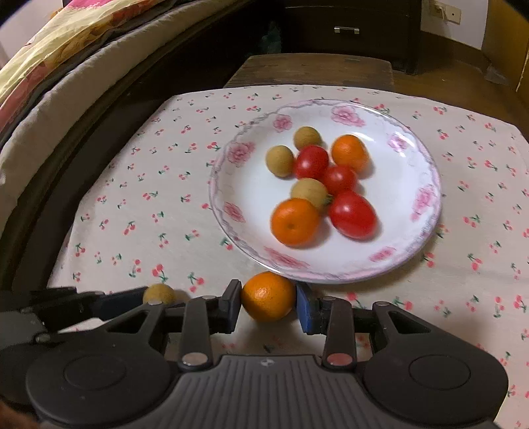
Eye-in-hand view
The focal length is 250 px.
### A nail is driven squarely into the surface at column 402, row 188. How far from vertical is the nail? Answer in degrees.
About 26 deg

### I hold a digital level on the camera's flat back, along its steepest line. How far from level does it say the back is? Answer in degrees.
About 34 deg

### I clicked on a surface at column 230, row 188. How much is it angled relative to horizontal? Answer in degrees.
About 48 deg

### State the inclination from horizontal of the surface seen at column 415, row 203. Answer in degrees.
About 48 deg

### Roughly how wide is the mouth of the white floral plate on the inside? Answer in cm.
About 18.2cm

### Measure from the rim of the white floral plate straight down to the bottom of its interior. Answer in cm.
About 3.2cm

